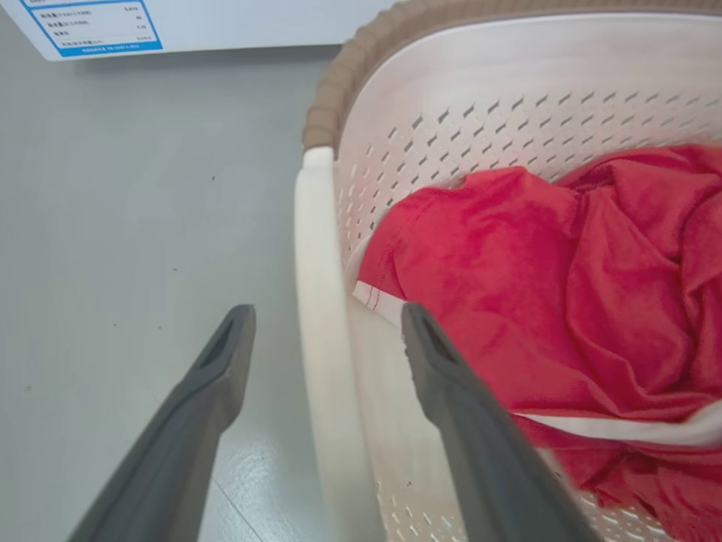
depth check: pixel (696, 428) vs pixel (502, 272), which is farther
pixel (502, 272)

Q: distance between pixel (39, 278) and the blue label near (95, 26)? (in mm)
164mm

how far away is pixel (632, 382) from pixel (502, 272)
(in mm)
86mm

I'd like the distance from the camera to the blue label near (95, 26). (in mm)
226mm

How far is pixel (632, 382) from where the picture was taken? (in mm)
192mm

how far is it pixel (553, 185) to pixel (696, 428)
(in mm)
143mm

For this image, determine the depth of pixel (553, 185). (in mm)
235mm

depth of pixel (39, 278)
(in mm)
223mm

